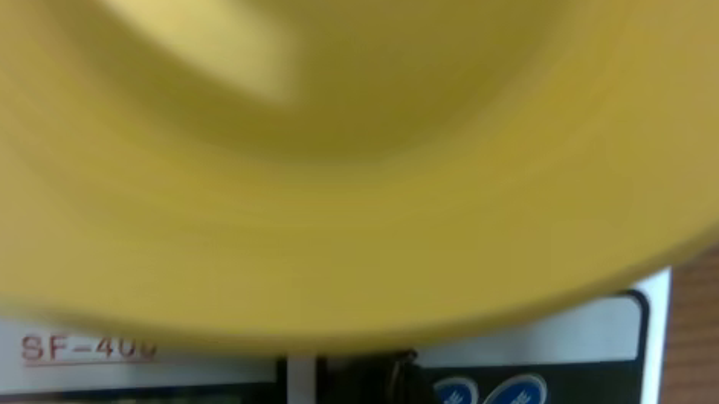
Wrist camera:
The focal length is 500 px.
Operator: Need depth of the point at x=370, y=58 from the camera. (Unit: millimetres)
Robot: 98 millimetres
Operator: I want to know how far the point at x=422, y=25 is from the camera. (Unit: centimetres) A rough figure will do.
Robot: 10 centimetres
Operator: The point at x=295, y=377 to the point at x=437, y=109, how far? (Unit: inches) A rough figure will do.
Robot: 2 inches
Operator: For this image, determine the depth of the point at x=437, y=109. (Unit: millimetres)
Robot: 97 millimetres
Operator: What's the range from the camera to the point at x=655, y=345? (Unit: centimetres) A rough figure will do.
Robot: 10 centimetres
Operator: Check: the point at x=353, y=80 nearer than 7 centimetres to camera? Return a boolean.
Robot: false
